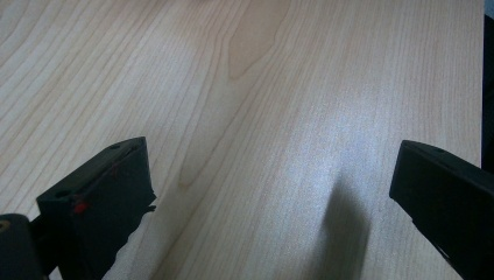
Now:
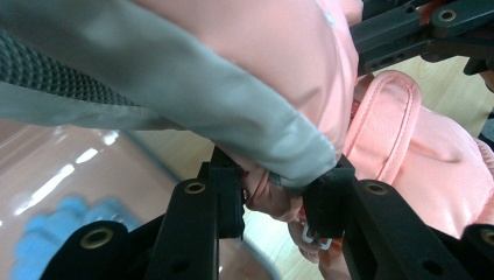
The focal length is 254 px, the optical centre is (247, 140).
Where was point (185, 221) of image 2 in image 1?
on the gripper
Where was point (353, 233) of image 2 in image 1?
on the gripper
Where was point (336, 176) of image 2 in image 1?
moved
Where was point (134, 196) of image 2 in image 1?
out of view
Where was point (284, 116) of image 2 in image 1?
out of view
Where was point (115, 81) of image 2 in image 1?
out of view
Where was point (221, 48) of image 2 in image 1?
out of view
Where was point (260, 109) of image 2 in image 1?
out of view
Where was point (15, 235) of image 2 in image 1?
out of view
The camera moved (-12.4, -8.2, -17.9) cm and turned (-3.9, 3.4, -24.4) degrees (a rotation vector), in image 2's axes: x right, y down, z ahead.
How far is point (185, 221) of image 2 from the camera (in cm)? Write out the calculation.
Match in image 1: it moves with the camera, so can't triangulate
Depth by eye ≈ 6.1 cm
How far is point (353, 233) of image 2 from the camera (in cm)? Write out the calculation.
Match in image 1: it moves with the camera, so can't triangulate
Depth by eye ≈ 7.6 cm
